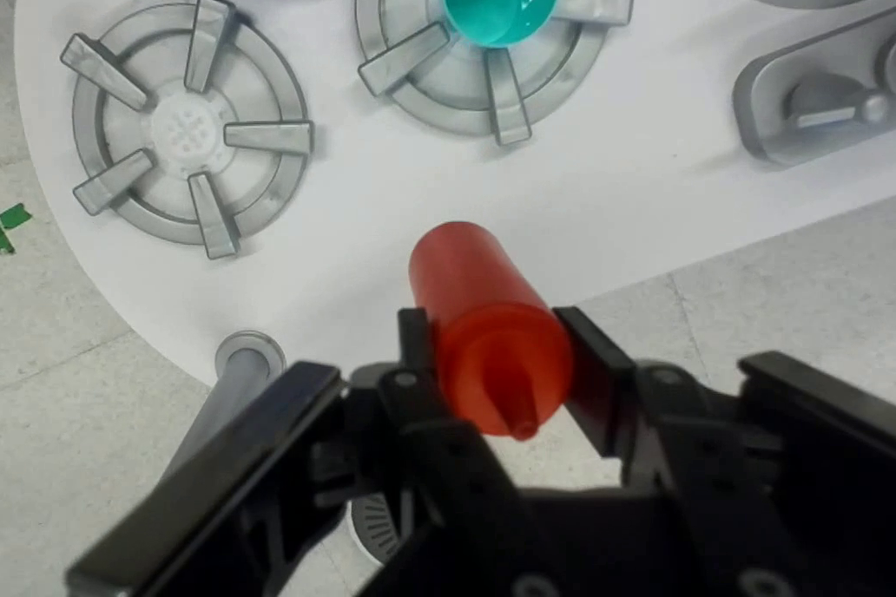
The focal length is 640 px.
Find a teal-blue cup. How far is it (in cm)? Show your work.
Position in the image: (499, 3)
Opposite edges: (445, 9), (553, 9)
Size in pixels = 553 − 445 = 108 px
Actual size ≈ 4.4 cm
Distance from the camera = focal length × actual size ÷ size in pixels = 640 × 4.4 ÷ 108 = 26.1 cm
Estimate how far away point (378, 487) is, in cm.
12.4
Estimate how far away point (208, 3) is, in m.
0.32
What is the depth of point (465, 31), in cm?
26.6
